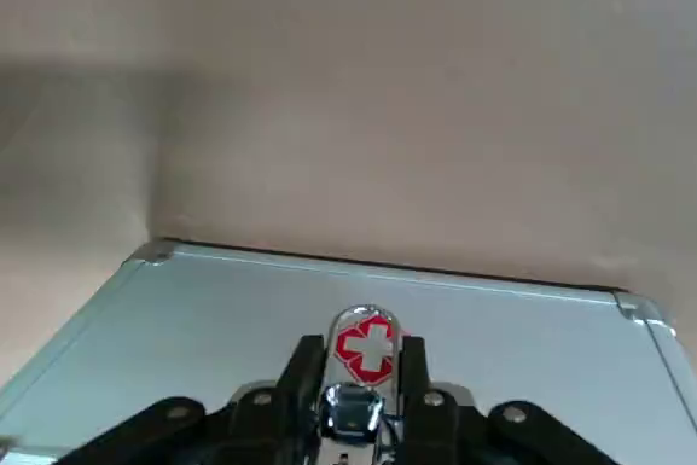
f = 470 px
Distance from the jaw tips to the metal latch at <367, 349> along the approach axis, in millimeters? 8
